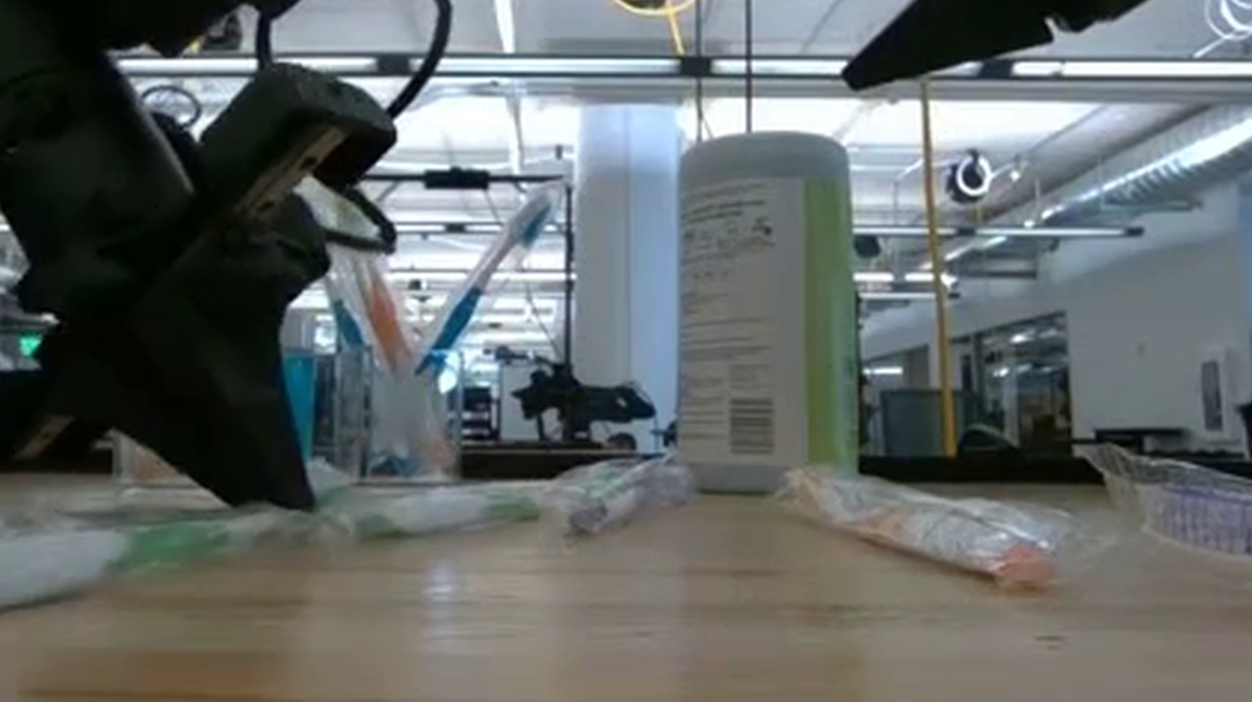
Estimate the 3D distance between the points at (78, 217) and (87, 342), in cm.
3.8
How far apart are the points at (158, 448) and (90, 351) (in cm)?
3.8
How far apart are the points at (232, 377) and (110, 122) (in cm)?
9.2
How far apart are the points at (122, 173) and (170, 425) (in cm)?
7.9
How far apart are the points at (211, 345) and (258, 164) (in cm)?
5.5
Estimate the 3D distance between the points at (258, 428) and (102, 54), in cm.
14.2
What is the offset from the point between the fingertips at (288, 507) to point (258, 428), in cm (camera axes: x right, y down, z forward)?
-0.8, -2.4, -0.5
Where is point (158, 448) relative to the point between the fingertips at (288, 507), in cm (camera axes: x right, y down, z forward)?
-3.8, -1.8, -0.4
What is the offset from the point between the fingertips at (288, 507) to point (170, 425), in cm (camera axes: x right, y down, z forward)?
-3.3, -2.6, -0.7
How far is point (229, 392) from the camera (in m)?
0.280
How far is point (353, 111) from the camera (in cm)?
27.3
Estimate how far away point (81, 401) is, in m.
0.287
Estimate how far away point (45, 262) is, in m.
0.289
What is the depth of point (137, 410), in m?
0.284
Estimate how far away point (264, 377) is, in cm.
29.7
